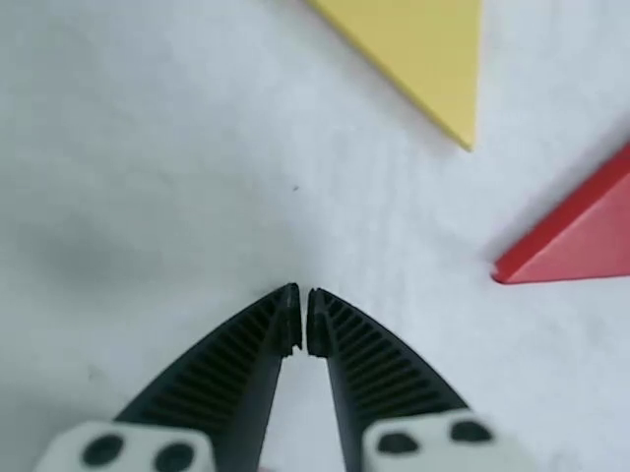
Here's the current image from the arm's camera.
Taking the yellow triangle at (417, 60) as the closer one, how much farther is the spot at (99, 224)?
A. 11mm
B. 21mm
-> B. 21mm
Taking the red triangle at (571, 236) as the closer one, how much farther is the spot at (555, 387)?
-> 27mm
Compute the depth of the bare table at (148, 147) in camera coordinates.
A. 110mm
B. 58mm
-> A. 110mm
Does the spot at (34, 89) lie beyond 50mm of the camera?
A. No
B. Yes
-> B. Yes
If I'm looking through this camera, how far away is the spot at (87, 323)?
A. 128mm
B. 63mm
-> A. 128mm
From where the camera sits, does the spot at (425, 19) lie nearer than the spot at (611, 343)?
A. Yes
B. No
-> A. Yes
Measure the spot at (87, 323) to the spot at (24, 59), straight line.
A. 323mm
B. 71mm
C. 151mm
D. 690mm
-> B. 71mm
